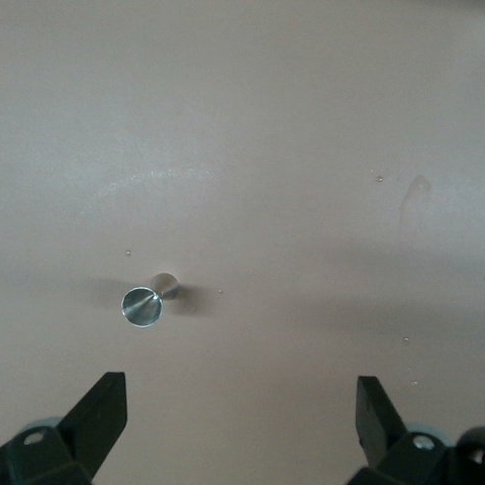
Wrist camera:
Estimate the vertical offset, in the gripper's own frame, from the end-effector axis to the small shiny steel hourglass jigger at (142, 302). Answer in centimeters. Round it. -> It's 3 cm down.
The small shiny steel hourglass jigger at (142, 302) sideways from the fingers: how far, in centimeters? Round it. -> My estimate is 14 cm left.
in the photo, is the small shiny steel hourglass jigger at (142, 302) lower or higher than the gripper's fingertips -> The small shiny steel hourglass jigger at (142, 302) is higher in the photo.
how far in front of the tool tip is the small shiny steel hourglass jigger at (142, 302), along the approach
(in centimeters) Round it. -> About 30 cm, forward only.
